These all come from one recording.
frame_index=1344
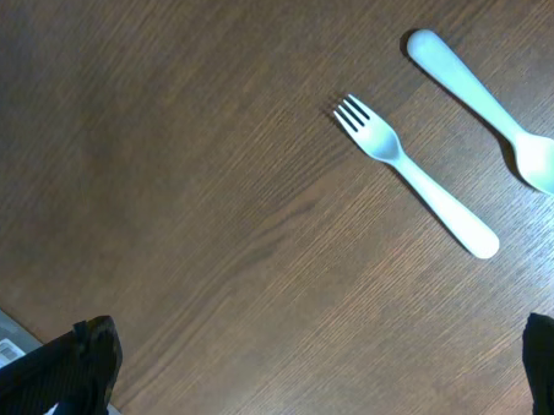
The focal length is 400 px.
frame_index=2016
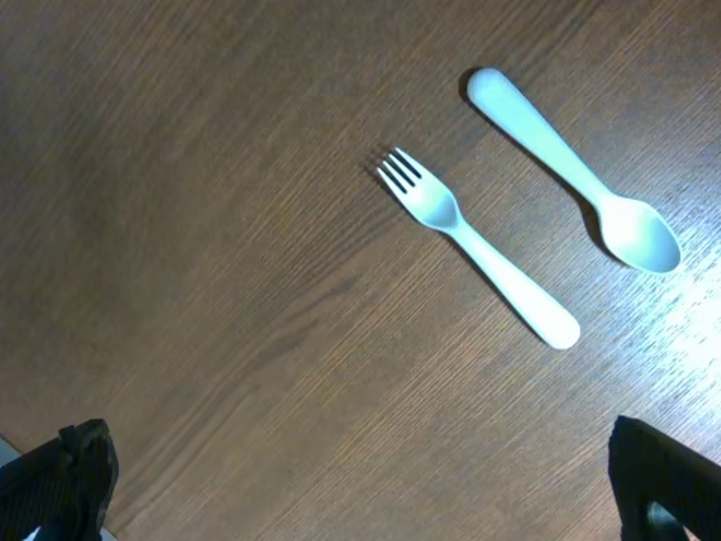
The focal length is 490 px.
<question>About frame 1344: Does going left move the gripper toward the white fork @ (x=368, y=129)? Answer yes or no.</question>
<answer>no</answer>
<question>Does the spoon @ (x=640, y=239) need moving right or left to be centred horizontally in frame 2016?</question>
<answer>left</answer>
